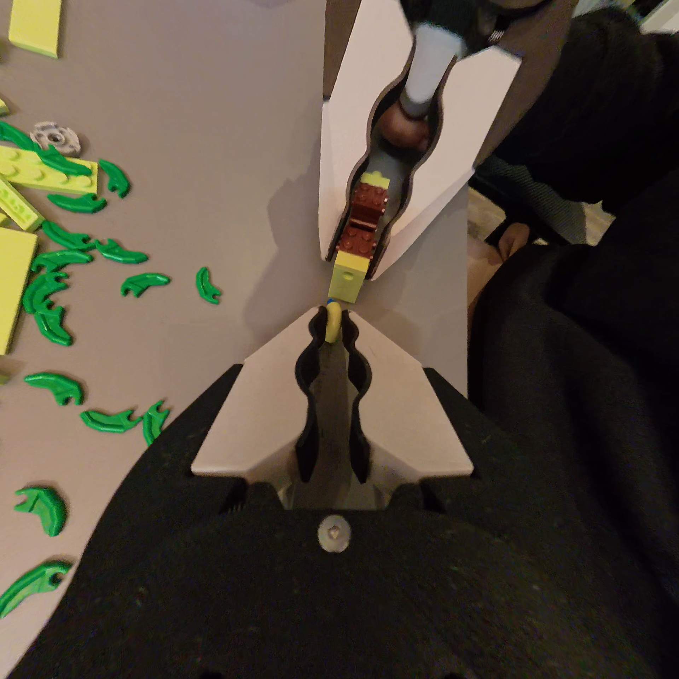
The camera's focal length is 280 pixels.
camera to the surface at (626, 333) distance pls
Tell me briefly.

The depth is 15.4 cm.

Range to the surface at (365, 129)? Tell me briefly.

Approximately 11.9 cm.

What's the depth of the surface at (5, 125) in this frame? Tell me briefly.

I'd say 11.9 cm.

Need depth of the surface at (673, 593) from the camera. Tell me briefly.

Its depth is about 12.5 cm.

Of the surface at (39, 270) and the surface at (657, 364), which one is farther from the camera? Tell me briefly.

It's the surface at (657, 364).

